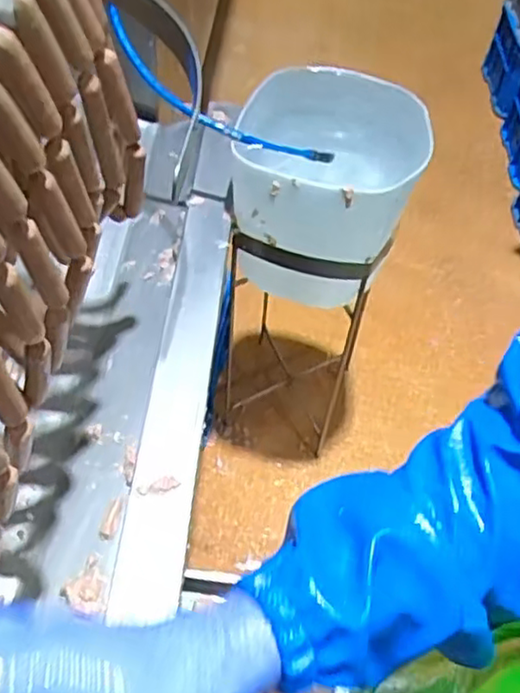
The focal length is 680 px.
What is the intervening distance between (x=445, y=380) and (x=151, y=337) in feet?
2.98

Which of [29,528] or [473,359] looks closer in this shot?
[29,528]

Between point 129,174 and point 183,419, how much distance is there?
0.990 ft

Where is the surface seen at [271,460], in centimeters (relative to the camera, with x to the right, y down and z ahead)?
(2.6, 25.1, 152.9)

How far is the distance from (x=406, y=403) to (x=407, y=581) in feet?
4.27

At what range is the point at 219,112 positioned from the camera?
1.20m

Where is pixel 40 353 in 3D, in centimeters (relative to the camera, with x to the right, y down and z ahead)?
(-19.3, 0.6, 60.1)

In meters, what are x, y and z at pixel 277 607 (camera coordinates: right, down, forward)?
(0.008, 0.116, 0.312)

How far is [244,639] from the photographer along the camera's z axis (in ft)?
1.02

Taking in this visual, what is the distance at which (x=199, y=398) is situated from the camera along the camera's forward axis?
2.830 feet

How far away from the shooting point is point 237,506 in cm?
145.2

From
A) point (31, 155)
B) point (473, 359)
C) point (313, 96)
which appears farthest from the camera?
point (473, 359)

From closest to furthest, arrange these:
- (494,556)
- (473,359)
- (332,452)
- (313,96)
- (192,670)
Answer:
(192,670), (494,556), (313,96), (332,452), (473,359)

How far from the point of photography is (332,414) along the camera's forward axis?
1.58 m

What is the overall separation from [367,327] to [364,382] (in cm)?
17.6

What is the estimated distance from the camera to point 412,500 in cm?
34.6

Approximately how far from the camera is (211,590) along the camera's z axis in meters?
1.38

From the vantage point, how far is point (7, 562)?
0.77 meters

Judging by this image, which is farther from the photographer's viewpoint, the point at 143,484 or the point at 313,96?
the point at 313,96

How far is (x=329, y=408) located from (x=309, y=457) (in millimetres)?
121

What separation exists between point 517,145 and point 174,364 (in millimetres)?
1693

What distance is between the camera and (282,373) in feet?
5.22
